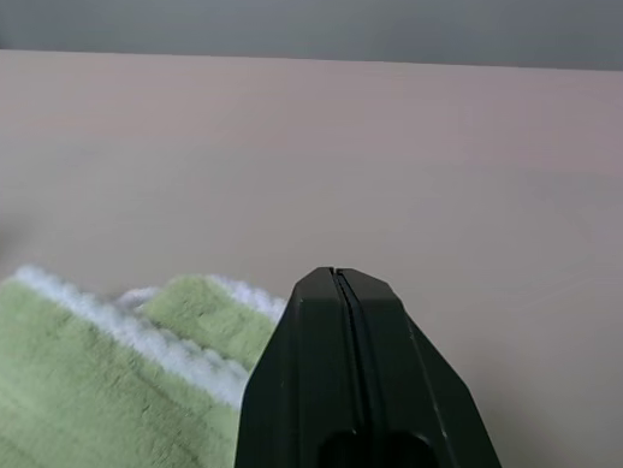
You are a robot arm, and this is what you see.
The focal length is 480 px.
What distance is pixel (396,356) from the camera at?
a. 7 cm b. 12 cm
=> a.
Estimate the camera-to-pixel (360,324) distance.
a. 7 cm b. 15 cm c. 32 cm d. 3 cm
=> a.
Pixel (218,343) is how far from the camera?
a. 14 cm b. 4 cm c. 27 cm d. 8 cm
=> a.
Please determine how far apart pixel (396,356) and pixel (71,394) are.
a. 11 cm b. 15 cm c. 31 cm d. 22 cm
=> a.
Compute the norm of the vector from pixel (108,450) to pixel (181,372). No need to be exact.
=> 3 cm.
